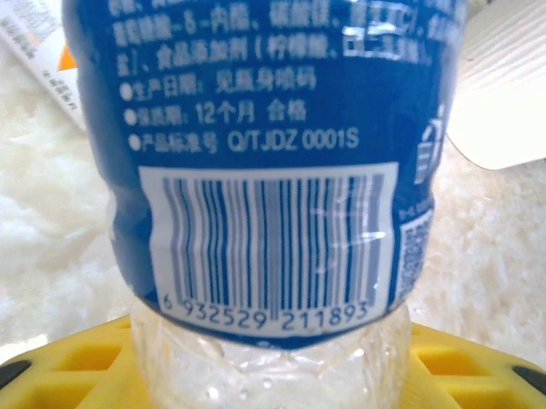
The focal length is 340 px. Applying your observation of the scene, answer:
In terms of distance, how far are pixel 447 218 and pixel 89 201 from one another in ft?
1.36

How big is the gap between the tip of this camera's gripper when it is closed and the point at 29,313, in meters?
0.20

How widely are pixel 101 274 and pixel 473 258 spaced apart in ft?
1.46

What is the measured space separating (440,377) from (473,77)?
47.6cm

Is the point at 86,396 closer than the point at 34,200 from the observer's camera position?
Yes

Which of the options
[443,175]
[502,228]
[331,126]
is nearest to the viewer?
[331,126]

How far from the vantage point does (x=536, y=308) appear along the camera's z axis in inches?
19.10

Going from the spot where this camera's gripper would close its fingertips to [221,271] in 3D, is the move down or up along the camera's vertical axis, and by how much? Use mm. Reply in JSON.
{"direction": "up", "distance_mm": 24}

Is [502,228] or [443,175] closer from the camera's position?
[443,175]

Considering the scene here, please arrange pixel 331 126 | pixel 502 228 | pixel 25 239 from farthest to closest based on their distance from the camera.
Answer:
pixel 502 228, pixel 25 239, pixel 331 126

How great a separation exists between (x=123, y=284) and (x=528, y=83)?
468mm

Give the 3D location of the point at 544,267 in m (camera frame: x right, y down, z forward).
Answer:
(0.437, 0.094, 0.523)

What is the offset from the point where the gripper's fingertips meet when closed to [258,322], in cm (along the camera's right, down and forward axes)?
(-0.2, -1.5, -3.7)

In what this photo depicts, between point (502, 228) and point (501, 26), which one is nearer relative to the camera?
point (501, 26)

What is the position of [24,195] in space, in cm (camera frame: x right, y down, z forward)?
(-16.8, -0.8, 22.9)

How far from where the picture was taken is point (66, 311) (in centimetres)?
22.5

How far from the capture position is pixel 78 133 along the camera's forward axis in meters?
0.26

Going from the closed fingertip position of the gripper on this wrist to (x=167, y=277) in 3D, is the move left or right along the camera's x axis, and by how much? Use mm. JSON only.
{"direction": "left", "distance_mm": 19}

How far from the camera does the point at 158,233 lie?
0.198ft

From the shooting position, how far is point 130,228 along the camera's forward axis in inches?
2.51

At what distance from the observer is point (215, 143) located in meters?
0.05

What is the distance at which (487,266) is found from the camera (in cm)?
45.4

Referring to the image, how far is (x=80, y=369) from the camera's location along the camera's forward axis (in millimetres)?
64

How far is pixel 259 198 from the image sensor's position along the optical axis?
54 millimetres

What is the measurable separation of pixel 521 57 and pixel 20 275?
0.52 m

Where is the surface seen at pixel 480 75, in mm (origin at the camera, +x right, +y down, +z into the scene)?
(268, -166, 417)
